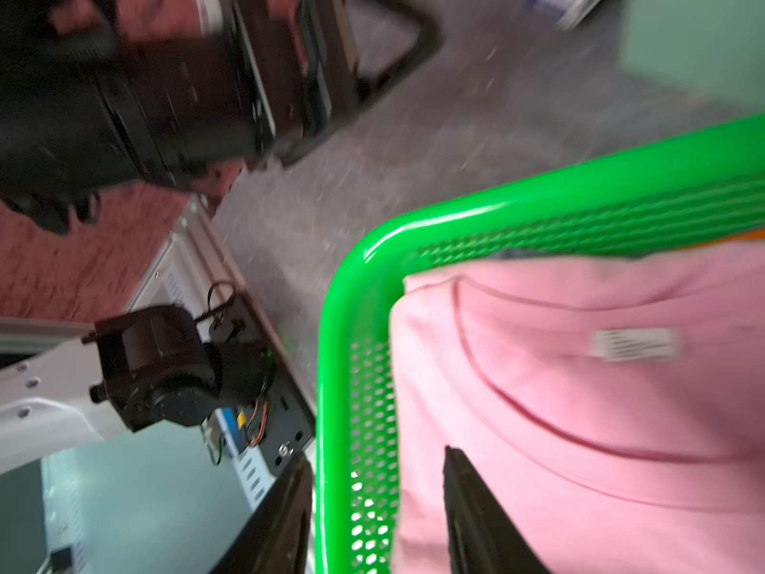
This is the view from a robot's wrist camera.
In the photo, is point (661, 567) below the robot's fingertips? Yes.
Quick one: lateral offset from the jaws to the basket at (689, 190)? 0.151 meters to the right.
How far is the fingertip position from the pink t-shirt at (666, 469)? 0.141 meters.
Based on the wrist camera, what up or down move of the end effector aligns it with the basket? 0.056 meters up.
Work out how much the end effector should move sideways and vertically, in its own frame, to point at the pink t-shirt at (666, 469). 0.129 meters to the right and 0.044 meters down.
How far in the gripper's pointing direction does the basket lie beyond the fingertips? 0.097 meters.
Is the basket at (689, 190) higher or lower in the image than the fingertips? Higher.
